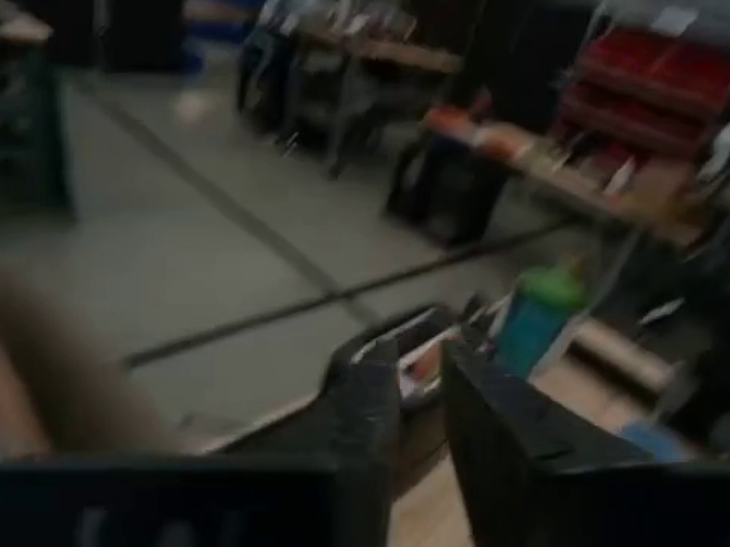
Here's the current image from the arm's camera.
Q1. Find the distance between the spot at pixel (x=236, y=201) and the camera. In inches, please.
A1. 119.3 in

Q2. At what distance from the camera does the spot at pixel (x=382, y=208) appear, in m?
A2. 3.552 m

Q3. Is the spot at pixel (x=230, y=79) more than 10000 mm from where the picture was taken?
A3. no

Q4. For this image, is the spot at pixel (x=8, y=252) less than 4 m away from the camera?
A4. yes

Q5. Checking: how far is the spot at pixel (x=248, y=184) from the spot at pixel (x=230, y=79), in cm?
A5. 257.8 cm

